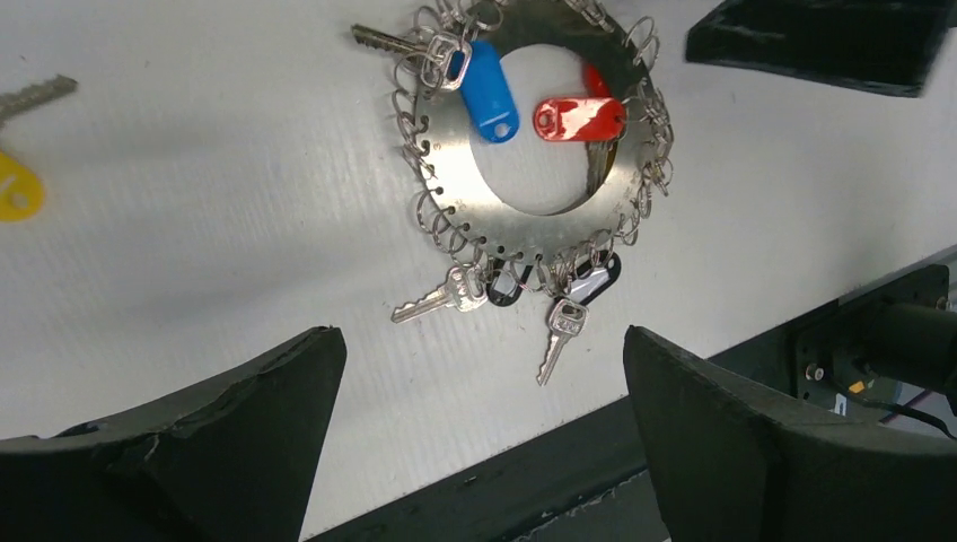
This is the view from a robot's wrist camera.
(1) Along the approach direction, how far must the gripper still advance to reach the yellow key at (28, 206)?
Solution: ~5.7 centimetres.
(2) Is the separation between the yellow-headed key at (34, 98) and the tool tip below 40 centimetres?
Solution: Yes.
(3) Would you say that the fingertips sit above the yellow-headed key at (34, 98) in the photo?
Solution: No.
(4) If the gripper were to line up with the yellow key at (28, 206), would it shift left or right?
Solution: Left.
